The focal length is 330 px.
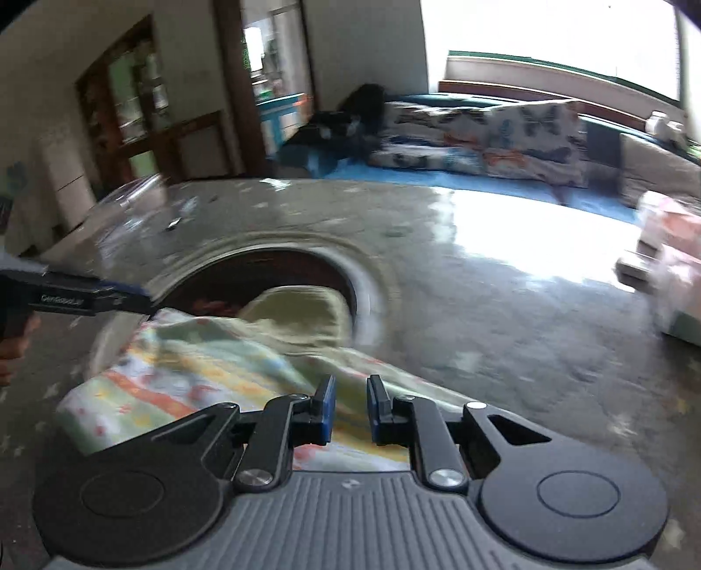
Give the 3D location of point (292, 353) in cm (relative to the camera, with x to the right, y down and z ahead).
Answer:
(-4.0, 3.3, 21.7)

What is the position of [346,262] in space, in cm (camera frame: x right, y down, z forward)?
(-0.5, -4.3, 32.7)

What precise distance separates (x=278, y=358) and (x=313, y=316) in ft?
0.168

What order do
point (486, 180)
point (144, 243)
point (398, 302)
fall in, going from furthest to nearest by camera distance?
1. point (486, 180)
2. point (144, 243)
3. point (398, 302)

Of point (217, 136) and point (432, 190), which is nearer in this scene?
point (432, 190)

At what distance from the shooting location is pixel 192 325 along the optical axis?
248 mm

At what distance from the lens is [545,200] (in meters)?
1.171

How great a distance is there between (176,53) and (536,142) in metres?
2.956

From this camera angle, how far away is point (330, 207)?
442 millimetres

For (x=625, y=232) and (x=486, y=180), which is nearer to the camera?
(x=625, y=232)

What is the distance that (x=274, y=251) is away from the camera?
368mm

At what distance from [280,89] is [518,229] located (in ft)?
13.731

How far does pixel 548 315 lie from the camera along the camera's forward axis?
0.237 metres

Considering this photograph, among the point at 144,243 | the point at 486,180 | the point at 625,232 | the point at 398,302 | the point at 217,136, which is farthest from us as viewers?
the point at 217,136

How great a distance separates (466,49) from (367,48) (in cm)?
93.1

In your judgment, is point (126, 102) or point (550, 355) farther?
point (126, 102)

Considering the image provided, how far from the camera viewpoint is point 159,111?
7.375 ft

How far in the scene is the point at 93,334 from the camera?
28.5 centimetres

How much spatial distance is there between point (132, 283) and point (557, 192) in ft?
5.327

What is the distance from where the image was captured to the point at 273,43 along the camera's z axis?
9.848 feet

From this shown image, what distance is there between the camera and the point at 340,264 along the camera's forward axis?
32.7 cm

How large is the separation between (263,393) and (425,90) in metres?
2.029

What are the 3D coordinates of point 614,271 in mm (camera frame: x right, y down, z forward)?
(291, -37, 270)
